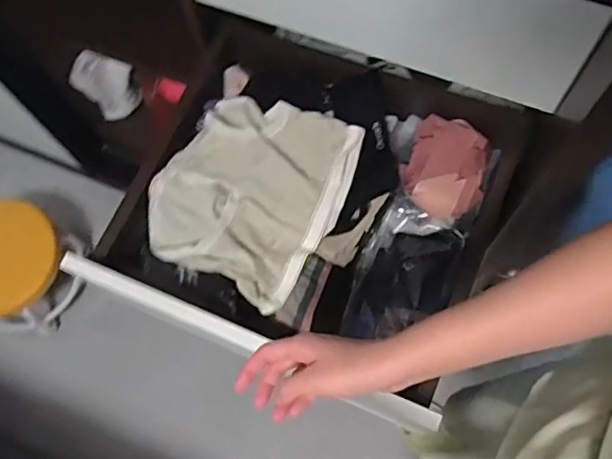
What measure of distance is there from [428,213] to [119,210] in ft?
3.29

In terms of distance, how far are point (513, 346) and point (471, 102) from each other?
0.44 meters

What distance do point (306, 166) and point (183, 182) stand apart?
16.0 centimetres

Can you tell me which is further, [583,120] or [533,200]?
[533,200]

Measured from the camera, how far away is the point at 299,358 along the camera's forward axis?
0.47 m

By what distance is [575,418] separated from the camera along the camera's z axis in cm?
42.1

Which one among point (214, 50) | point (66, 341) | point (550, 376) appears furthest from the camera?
point (66, 341)

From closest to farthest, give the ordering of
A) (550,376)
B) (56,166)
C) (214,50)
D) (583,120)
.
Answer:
(550,376) → (583,120) → (214,50) → (56,166)

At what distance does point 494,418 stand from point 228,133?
18.51 inches

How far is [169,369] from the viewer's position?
1.31m

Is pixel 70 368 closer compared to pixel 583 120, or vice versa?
pixel 583 120

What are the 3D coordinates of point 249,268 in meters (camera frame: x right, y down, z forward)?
(-0.068, 0.048, 0.709)

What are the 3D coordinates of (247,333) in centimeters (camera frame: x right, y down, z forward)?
(-6.6, 11.8, 66.1)

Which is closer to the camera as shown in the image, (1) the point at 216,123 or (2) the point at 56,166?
(1) the point at 216,123

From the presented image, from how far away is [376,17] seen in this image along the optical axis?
2.191ft

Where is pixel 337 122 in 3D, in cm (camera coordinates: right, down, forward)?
(4.0, -13.8, 75.2)

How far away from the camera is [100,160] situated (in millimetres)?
1476

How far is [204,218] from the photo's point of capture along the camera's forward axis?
2.375 ft

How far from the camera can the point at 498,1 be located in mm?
564

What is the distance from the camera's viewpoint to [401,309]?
29.53 inches

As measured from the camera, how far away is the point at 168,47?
90.3cm

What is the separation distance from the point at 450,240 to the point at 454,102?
0.613 ft

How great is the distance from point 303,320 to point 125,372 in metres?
0.76
